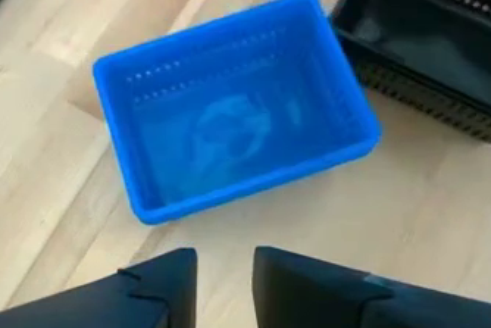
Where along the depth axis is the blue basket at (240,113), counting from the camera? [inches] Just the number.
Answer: 14.3
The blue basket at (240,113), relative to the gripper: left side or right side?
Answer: right
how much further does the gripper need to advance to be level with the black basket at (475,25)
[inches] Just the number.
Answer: 11.8
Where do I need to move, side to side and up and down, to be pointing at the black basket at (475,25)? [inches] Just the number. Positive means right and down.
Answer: 8.8, -2.0
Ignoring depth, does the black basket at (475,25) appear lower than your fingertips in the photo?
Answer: no
